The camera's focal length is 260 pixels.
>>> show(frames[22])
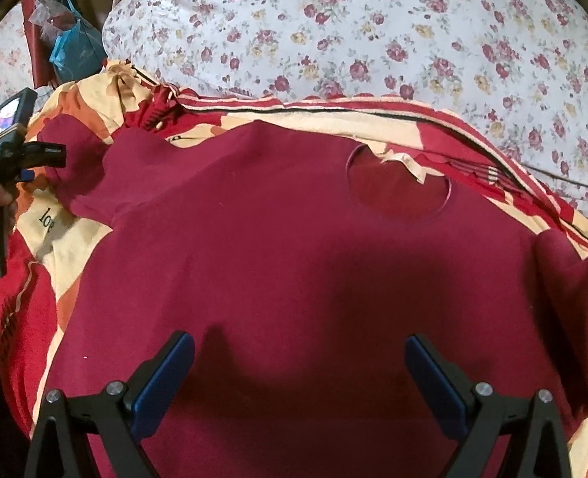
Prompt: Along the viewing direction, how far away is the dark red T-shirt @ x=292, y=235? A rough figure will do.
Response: 166 mm

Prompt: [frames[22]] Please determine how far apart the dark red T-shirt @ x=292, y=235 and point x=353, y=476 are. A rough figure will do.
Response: 146 mm

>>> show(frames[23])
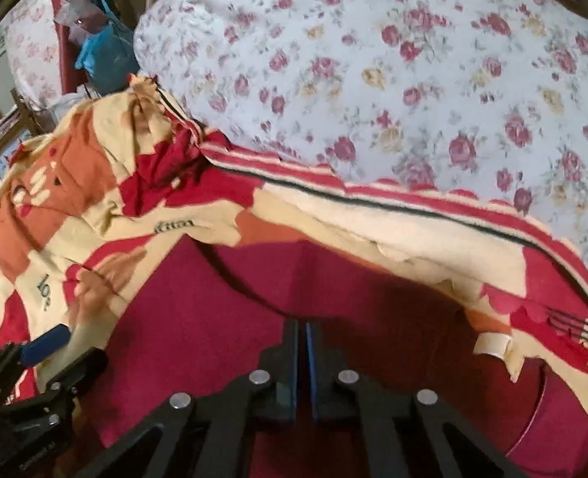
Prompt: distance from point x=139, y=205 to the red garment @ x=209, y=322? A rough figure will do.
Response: 238 mm

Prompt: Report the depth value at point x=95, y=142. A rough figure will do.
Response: 287 mm

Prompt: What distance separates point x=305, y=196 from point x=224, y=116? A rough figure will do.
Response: 173 mm

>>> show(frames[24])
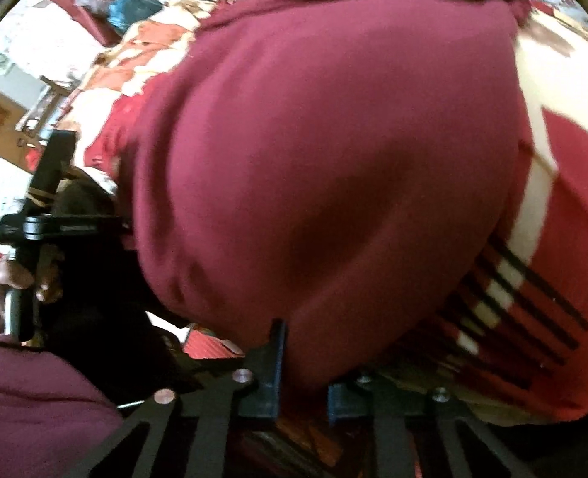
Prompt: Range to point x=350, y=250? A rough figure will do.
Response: 102 mm

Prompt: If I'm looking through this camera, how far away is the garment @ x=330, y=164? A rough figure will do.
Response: 101 mm

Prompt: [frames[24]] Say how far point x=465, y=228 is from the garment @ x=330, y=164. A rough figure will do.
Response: 58 mm

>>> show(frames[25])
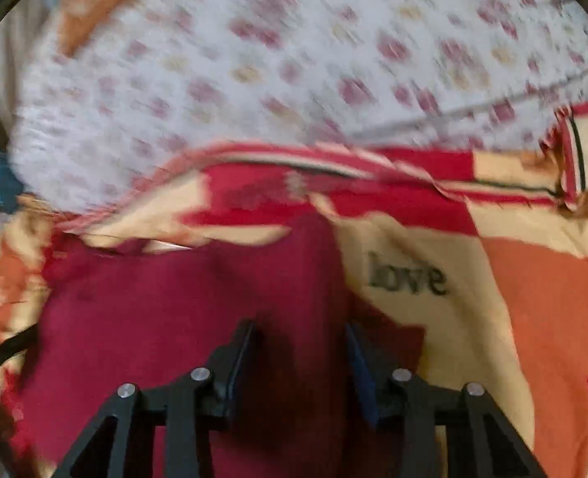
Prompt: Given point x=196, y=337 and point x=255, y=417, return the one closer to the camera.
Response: Point x=255, y=417

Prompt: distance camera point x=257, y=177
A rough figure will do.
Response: 243 mm

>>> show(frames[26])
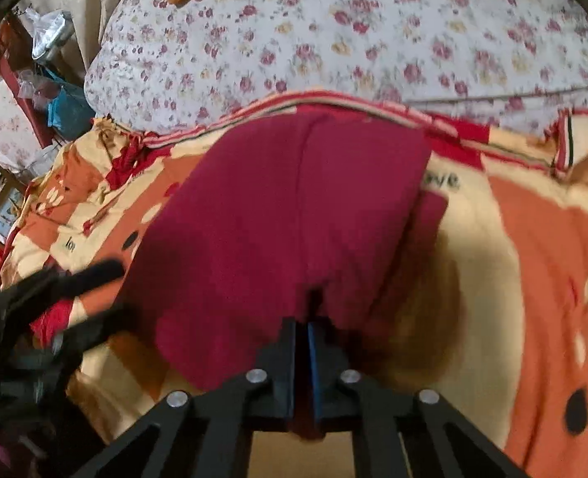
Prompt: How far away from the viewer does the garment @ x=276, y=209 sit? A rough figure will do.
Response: 155 mm

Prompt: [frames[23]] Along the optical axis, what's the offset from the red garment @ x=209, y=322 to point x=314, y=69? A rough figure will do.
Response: 93 mm

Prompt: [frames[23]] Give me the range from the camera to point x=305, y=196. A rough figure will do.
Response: 242 mm

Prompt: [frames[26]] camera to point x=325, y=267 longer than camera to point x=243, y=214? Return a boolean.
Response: False

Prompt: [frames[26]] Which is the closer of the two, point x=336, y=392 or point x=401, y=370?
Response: Point x=336, y=392

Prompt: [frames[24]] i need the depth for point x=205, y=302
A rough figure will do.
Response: 164 mm

